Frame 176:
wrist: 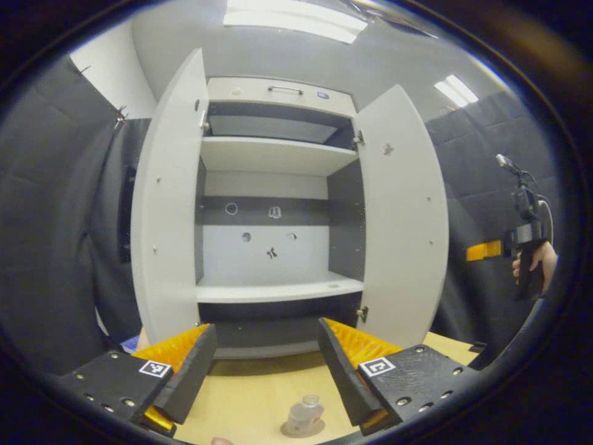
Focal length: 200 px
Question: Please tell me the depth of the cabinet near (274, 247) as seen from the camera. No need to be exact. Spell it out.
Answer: Seventy-three centimetres.

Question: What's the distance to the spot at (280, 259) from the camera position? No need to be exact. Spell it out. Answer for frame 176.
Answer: Seventy-four centimetres.

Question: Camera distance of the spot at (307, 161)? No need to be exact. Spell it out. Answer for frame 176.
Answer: Sixty-one centimetres.

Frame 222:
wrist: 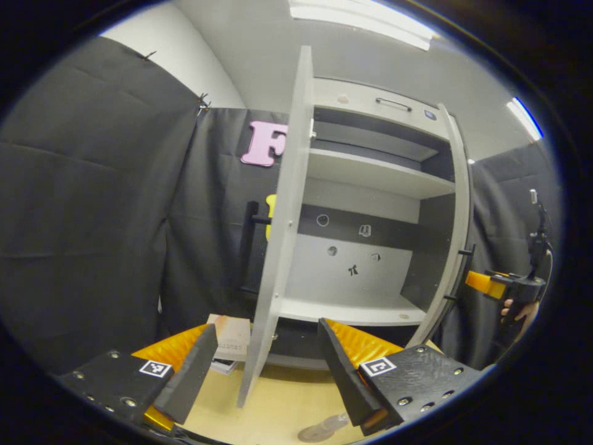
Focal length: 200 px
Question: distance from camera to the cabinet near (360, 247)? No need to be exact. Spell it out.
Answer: Seventy centimetres.

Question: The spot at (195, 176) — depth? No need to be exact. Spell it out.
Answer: Ninety-five centimetres.

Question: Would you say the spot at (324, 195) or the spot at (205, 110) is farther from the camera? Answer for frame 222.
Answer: The spot at (205, 110).

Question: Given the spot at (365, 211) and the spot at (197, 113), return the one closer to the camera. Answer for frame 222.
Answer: The spot at (365, 211).

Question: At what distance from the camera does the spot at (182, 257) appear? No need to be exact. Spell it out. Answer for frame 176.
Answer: Thirty-one centimetres.

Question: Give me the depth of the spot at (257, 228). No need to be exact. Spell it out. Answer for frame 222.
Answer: Ninety-nine centimetres.

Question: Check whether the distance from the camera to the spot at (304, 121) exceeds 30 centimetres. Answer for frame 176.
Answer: Yep.

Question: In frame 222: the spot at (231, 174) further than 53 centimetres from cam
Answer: Yep.

